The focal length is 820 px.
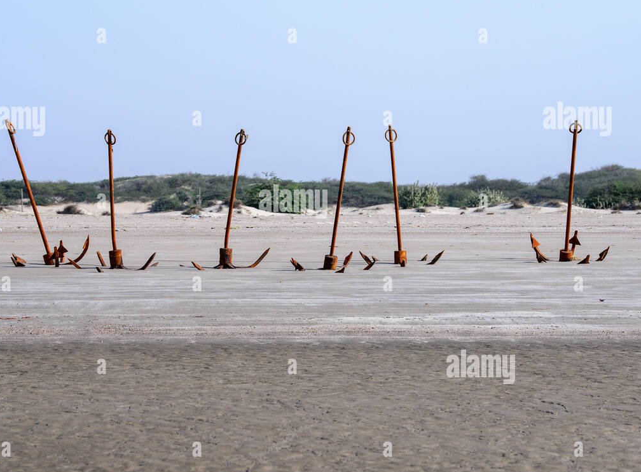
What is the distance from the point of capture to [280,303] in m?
9.92

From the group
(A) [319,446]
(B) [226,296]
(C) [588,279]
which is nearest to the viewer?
(A) [319,446]

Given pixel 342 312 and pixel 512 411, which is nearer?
pixel 512 411

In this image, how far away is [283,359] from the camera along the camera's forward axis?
6.48 meters

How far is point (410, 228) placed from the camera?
3031 centimetres

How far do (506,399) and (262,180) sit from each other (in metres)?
53.8

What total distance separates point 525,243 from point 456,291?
1144 centimetres

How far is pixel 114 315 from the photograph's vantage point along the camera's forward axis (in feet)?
29.2

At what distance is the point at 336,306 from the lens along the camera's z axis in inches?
379

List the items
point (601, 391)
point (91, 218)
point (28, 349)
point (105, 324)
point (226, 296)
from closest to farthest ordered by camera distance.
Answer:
point (601, 391)
point (28, 349)
point (105, 324)
point (226, 296)
point (91, 218)

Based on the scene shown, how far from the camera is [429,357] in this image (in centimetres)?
657

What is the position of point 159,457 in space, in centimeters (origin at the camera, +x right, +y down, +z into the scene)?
(-78, 108, 400)

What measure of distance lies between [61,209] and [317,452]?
45.7 m

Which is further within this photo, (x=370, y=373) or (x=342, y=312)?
(x=342, y=312)

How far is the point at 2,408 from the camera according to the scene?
16.0 ft

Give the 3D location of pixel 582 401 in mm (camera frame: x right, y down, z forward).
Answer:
(1609, 1020, 5129)

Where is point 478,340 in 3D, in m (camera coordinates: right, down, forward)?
(1.40, 0.93, 7.34)

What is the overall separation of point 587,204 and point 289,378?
47301 mm

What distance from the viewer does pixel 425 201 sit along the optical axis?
1822 inches

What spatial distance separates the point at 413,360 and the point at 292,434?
2231 millimetres

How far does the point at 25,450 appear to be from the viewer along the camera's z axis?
4.08 metres

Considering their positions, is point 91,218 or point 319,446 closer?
point 319,446

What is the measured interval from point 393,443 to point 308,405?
0.87 m
